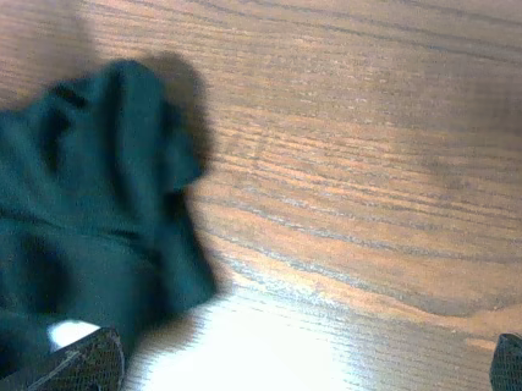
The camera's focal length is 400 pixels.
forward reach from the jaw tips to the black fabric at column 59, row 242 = 7.8 inches.
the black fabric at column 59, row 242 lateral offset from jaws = 7.6 inches left.
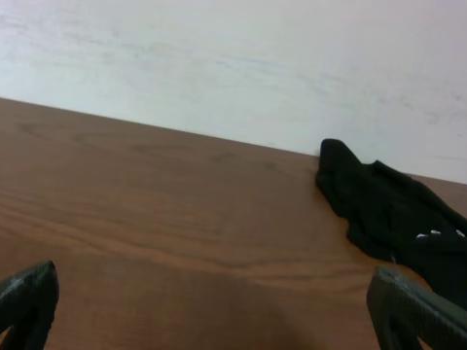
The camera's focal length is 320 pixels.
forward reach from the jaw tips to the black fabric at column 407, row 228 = 11.4 inches.
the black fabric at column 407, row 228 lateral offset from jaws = 10.4 inches right.
